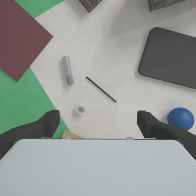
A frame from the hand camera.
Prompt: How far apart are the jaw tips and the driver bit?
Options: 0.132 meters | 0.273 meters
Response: 0.132 meters

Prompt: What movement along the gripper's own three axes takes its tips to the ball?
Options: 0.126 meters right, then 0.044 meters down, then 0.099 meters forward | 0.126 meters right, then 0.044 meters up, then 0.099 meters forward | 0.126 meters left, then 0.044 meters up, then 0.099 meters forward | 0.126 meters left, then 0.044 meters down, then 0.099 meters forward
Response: 0.126 meters right, then 0.044 meters down, then 0.099 meters forward

